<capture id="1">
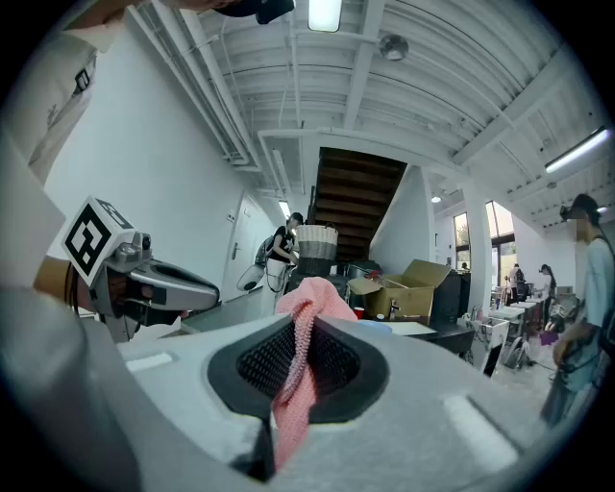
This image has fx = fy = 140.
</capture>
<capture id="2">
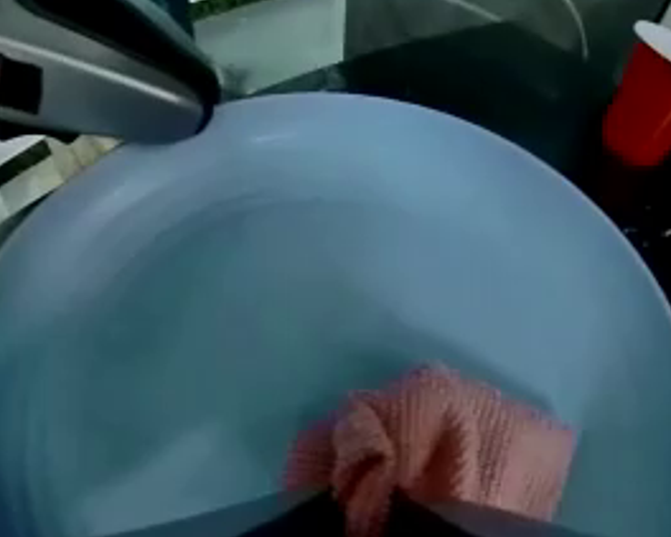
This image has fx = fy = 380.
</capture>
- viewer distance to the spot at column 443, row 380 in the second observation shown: 0.4 ft
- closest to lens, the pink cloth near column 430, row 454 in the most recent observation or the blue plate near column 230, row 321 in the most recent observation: the pink cloth
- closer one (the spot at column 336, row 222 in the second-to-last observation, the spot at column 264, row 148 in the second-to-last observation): the spot at column 264, row 148 in the second-to-last observation
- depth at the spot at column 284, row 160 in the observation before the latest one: 7.3 ft
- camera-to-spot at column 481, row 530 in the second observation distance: 0.2 ft
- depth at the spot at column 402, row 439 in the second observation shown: 0.3 ft
